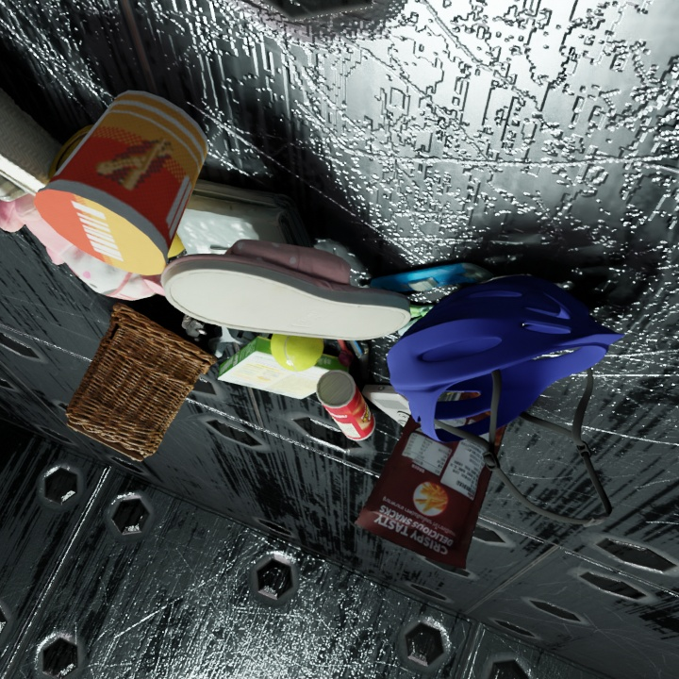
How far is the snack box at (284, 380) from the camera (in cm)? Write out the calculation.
Endpoints: (217, 377), (345, 367)
True span ≈ 17.5 cm
Span in the image = √((345 - 217)² + (377 - 367)²) = 128 px
Focal length ≈ 870 px
Distance = focal length × true span / span in the image = 870 × 17.5 / 128 = 118.9 cm
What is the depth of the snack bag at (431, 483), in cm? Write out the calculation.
Endpoints: (467, 440), (416, 553)
True span ≈ 14.6 cm
Span in the image = √((467 - 416)² + (553 - 440)²) = 124 px
Distance = focal length × true span / span in the image = 870 × 14.6 / 124 = 102.4 cm
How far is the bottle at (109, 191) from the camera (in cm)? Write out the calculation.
Endpoints: (173, 107), (116, 268)
True span ≈ 17.4 cm
Span in the image = √((173 - 116)² + (268 - 107)²) = 171 px
Distance = focal length × true span / span in the image = 870 × 17.4 / 171 = 88.5 cm
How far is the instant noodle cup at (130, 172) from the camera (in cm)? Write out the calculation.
Endpoints: (174, 104), (87, 254)
True span ≈ 15.4 cm
Span in the image = √((174 - 87)² + (254 - 104)²) = 173 px
Distance = focal length × true span / span in the image = 870 × 15.4 / 173 = 77.4 cm
